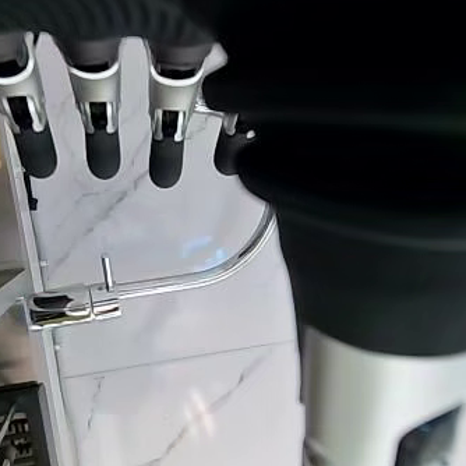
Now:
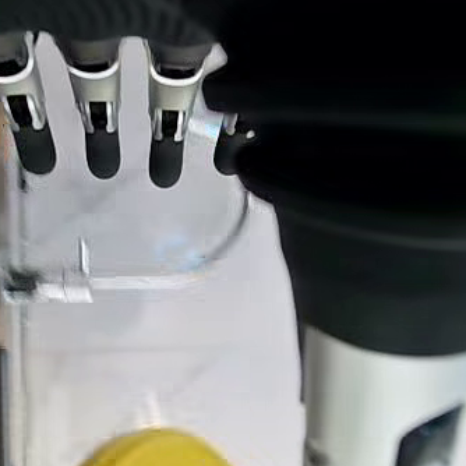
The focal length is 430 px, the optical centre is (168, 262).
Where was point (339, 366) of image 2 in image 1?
on the gripper
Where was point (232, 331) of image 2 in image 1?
[276, 323]
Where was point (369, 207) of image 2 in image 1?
on the gripper
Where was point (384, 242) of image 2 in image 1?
on the gripper
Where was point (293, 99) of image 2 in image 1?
on the gripper
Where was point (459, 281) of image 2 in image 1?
on the gripper
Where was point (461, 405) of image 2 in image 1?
on the gripper
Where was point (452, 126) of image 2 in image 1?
on the gripper
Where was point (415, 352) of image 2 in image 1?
on the gripper
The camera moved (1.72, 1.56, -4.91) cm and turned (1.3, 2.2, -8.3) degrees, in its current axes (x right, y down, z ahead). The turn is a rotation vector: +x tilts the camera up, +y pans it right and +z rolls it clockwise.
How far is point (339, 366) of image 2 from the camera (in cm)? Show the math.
In image 1: it moves with the camera, so can't triangulate
Estimated depth ≈ 5.7 cm
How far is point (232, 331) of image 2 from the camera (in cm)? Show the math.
In image 1: (276, 323)
Lens distortion: small
Without the rotation = (276, 323) rotated by (-1.3, -2.2, 8.3) degrees = (248, 346)
Shift in x = 248 − 232 = 16 px
Pixels from centre = 248 − 168 = 80 px
Depth = (focal length × move right − pixels from centre × move ahead) ÷ shift = (430 × 1.72 − 80 × (-4.91)) ÷ 16 = (739.6 − (-392.8)) ÷ 16 = 1132.4 ÷ 16 = 70.8 cm
